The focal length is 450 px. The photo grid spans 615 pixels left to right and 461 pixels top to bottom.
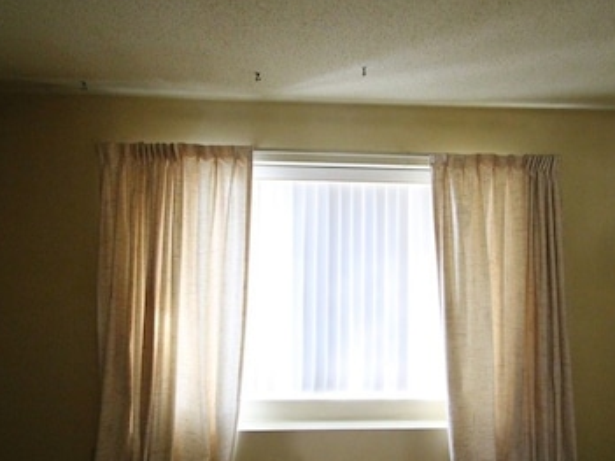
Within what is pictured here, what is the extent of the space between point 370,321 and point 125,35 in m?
1.93

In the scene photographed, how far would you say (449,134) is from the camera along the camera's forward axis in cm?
270

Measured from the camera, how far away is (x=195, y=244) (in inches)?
101

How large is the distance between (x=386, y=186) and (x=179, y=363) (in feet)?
5.14

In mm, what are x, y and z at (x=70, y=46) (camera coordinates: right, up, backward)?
(-1016, 799, -2052)

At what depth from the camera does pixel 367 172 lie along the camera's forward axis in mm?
2750

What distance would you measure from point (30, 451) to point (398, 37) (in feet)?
9.46

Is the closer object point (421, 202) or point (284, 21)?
point (284, 21)

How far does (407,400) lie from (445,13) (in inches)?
83.7

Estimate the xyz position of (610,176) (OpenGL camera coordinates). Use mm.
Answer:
(1879, 335, -2657)

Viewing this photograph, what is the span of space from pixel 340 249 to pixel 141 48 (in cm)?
148

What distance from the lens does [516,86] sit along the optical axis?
2.33m

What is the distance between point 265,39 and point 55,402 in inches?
89.3

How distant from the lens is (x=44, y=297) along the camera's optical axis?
2.67m

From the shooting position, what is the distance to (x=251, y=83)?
7.90 ft

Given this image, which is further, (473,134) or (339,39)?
(473,134)

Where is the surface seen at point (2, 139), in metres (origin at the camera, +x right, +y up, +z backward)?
(-1.71, 0.52, -2.71)

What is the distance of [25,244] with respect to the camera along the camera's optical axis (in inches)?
106

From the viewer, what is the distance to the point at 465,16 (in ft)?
5.35

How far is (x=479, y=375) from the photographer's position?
2.51 metres
